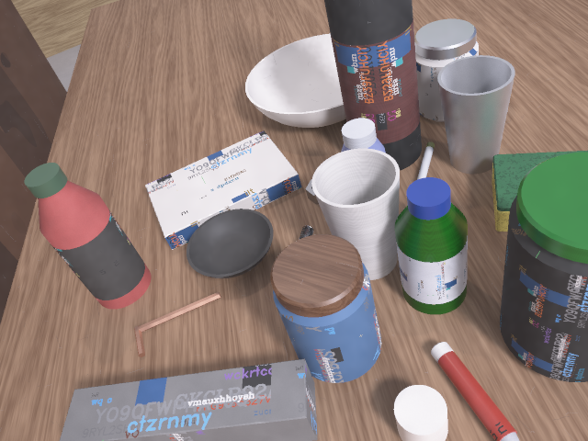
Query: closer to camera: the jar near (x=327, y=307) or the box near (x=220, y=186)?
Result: The jar is closer.
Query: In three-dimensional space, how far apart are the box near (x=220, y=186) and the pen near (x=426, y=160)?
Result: My estimate is 22.3 centimetres.
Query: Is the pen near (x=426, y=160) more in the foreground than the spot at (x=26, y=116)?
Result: Yes
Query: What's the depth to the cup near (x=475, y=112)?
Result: Its depth is about 46.9 centimetres.
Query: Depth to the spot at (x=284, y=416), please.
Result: 35.4 centimetres from the camera.
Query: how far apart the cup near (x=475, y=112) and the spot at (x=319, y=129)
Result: About 21.9 centimetres apart.
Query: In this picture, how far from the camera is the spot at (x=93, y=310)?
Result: Roughly 51.6 centimetres from the viewpoint.
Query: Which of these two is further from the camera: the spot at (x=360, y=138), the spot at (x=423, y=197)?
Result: The spot at (x=360, y=138), I'd say.
